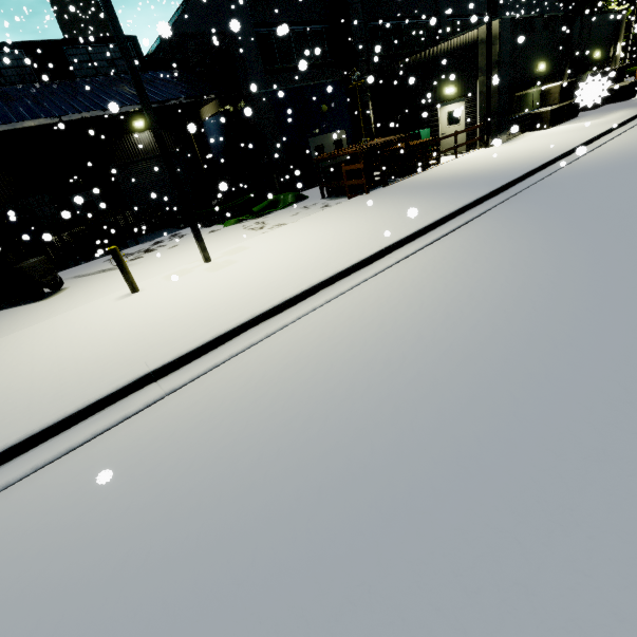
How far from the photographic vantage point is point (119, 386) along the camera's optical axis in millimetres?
4498

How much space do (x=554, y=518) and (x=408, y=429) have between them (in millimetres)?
1195

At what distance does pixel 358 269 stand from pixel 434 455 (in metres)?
4.53

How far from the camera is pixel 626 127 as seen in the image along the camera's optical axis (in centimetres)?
1436

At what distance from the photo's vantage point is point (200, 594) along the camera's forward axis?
7.54 feet

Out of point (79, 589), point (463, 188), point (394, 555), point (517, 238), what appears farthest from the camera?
point (463, 188)

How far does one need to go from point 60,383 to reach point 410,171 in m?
14.7

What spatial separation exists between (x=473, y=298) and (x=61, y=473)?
5.66 m

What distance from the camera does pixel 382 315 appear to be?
516 cm

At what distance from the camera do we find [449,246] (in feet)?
23.4

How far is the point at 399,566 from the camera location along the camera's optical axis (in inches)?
86.5

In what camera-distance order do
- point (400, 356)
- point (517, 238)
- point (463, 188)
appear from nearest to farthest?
point (400, 356) < point (517, 238) < point (463, 188)

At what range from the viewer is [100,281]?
1119 centimetres

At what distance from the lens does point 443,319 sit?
4.68 m

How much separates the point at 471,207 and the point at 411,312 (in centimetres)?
542

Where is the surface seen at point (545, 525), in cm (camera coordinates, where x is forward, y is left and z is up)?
(223, -150, -136)

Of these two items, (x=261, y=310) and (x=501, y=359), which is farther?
(x=261, y=310)

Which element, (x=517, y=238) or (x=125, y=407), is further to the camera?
(x=517, y=238)

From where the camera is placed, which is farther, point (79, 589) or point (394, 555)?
point (79, 589)

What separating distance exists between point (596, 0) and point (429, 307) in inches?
1449

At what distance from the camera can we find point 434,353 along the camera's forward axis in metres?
4.08

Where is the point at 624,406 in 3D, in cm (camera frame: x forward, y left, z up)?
(290, -259, -74)

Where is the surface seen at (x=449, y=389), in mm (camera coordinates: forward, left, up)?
(3496, -1350, -731)
